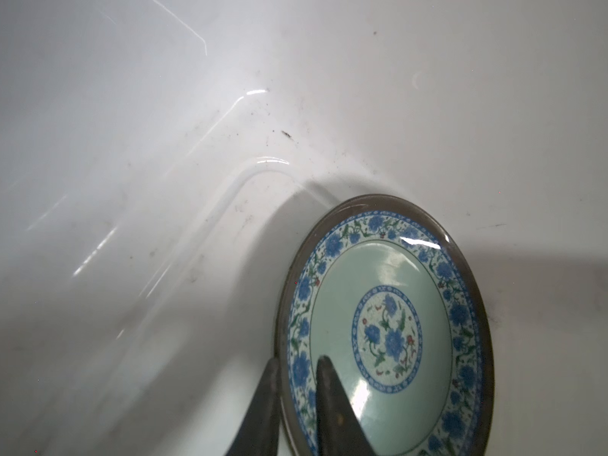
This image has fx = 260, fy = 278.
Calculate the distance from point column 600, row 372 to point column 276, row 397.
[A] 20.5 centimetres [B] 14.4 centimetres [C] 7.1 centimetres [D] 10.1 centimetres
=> [A] 20.5 centimetres
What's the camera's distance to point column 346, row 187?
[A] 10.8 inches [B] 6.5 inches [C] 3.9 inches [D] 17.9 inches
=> [B] 6.5 inches
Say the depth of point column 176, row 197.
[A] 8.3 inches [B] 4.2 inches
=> [B] 4.2 inches
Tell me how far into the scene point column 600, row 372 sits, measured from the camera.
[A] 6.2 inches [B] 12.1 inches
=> [A] 6.2 inches
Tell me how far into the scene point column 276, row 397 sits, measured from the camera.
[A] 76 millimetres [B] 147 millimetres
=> [A] 76 millimetres
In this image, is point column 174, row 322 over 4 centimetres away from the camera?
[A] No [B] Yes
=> [B] Yes
